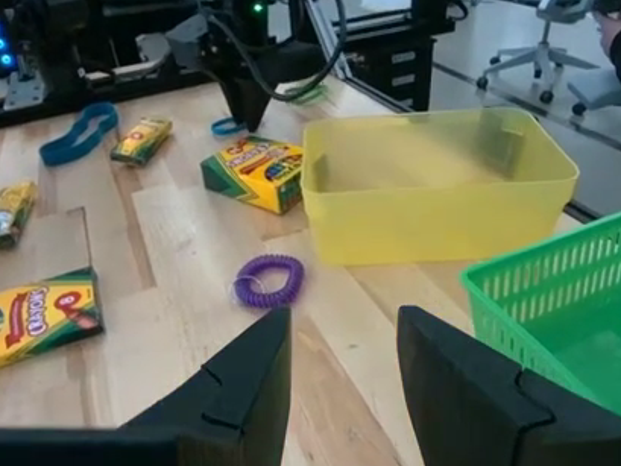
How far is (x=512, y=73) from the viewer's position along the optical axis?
126.16 inches

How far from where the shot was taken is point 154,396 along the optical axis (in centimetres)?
28.2

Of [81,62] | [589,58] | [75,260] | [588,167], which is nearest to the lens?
[75,260]

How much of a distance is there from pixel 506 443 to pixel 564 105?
3.142 metres

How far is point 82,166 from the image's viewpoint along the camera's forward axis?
0.544 meters

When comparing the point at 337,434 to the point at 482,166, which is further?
the point at 482,166

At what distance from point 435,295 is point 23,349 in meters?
0.271

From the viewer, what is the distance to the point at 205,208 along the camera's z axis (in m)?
0.449

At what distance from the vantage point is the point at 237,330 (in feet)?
1.058

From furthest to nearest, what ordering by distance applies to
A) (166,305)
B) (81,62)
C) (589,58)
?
(589,58)
(81,62)
(166,305)

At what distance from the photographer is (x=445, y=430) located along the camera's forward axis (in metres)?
0.081

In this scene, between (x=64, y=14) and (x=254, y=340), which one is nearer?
(x=254, y=340)

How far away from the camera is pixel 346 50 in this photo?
2.692ft

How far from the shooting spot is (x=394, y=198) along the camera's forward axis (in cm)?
32.5

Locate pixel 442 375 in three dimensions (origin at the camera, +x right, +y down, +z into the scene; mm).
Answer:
(22, 24, 81)

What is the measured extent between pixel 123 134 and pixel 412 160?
0.369 meters

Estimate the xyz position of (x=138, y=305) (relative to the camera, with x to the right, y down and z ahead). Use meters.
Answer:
(-0.122, 0.052, 0.347)

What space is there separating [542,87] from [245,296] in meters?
3.154

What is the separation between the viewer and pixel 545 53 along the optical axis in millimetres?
3015

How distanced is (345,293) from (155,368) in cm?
13.4

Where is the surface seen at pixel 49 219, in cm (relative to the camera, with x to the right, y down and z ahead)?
(-24.4, -1.3, 45.3)

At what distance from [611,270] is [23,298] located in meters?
0.399
